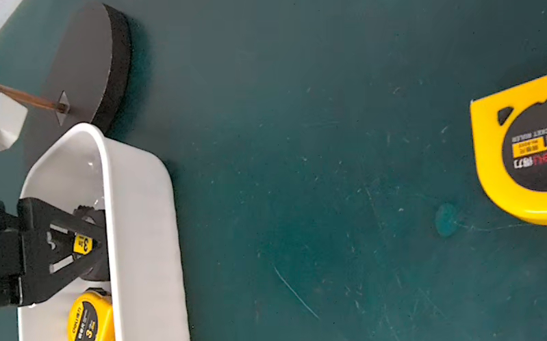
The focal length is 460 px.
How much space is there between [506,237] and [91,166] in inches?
13.49

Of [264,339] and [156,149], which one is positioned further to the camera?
[156,149]

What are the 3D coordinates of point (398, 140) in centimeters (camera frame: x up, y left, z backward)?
(1.4, -6.9, -25.4)

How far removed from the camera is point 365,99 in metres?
0.275

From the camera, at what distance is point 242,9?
36.4cm

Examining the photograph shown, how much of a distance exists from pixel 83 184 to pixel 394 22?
0.304 m

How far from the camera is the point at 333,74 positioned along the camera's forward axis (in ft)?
0.964

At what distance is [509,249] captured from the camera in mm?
204

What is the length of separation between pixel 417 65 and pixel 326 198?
84mm

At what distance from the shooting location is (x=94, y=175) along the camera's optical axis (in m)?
0.427

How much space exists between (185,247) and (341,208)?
0.146 metres

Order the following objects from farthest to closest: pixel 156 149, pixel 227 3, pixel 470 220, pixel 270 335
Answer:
pixel 156 149 > pixel 227 3 > pixel 270 335 > pixel 470 220

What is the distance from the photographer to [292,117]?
1.015ft

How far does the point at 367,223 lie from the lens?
256mm

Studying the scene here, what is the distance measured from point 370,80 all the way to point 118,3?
1.070 ft

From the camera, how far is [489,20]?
0.235 metres

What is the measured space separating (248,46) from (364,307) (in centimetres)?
19.7

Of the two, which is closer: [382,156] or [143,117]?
[382,156]

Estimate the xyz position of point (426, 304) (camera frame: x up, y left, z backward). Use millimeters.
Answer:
(-64, -78, -224)

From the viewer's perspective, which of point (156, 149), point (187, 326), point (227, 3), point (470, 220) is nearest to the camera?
point (470, 220)

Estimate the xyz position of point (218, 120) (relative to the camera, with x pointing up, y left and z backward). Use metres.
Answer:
(0.033, 0.041, -0.360)

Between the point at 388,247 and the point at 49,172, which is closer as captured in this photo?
the point at 388,247

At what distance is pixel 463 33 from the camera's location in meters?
0.242
